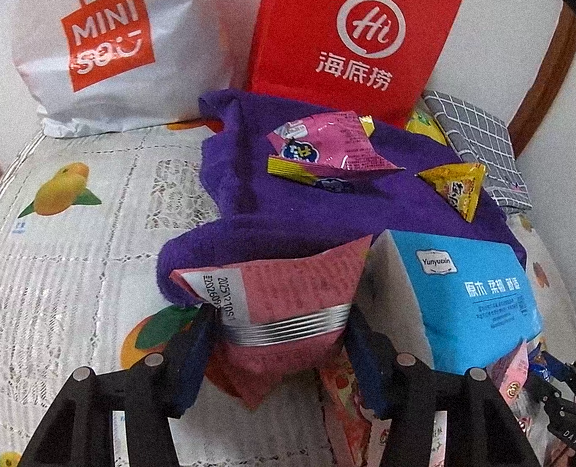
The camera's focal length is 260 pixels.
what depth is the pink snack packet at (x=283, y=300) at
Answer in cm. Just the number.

9.7

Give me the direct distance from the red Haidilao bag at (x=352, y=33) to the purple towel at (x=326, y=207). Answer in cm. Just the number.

20.2

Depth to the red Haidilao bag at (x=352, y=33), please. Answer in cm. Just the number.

21.7

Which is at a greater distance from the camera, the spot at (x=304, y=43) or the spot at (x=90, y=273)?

spot at (x=304, y=43)

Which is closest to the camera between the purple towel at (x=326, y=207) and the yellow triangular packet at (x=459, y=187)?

purple towel

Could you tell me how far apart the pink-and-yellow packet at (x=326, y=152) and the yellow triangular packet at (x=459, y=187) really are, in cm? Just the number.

19.0

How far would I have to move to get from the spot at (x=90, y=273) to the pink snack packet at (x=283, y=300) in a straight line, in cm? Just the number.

12.4

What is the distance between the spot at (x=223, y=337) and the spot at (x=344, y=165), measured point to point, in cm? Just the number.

14.8

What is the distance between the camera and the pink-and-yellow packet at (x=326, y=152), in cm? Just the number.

19.2

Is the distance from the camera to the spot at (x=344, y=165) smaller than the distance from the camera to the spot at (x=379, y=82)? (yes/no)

yes

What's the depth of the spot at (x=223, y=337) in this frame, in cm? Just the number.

10.3

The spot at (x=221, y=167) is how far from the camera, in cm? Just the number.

16.2

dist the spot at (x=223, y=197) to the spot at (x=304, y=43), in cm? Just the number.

20.8

